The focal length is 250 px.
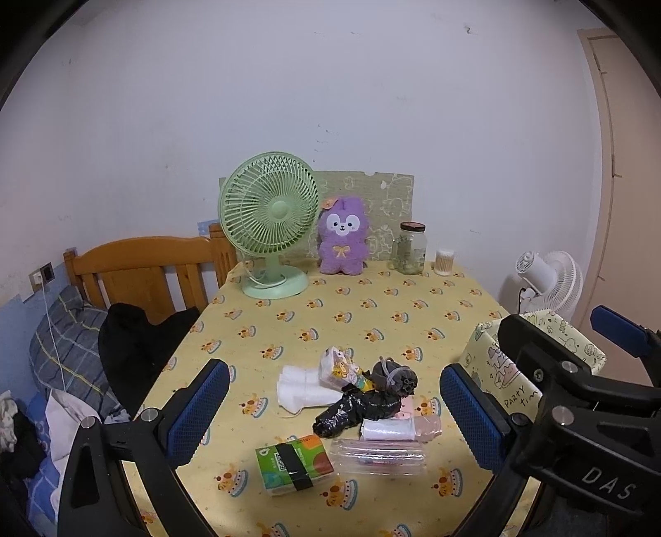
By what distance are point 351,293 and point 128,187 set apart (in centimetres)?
86.3

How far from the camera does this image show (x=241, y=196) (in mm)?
426

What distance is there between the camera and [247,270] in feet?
2.316

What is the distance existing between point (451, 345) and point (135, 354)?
2.870ft

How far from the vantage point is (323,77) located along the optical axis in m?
0.550

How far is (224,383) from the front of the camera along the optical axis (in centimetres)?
10.3

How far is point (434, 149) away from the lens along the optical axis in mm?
653

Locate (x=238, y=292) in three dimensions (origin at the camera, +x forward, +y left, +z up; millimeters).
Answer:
(609, 236, -10)

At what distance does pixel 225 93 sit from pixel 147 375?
907 millimetres

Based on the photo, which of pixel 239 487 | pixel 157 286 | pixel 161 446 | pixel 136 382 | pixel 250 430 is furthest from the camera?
pixel 157 286

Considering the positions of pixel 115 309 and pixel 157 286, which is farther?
pixel 157 286

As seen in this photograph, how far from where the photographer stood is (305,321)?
0.493 meters

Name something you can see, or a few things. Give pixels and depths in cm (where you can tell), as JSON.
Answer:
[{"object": "clear plastic pouch", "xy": [377, 455]}, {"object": "purple plush rabbit", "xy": [342, 238], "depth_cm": 66.9}, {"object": "glass jar", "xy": [409, 248]}, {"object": "cartoon-printed tissue pack", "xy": [340, 368], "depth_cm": 29.6}, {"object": "crumpled black plastic bag", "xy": [350, 411], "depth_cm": 26.1}, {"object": "green desk fan", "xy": [271, 223], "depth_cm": 46.4}]

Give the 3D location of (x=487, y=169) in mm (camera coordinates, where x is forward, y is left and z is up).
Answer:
(673, -521, 400)

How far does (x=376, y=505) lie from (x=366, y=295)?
0.458m

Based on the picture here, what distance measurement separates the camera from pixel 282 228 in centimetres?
48.5

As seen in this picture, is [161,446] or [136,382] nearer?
[161,446]

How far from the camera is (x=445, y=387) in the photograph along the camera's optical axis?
9.5 cm
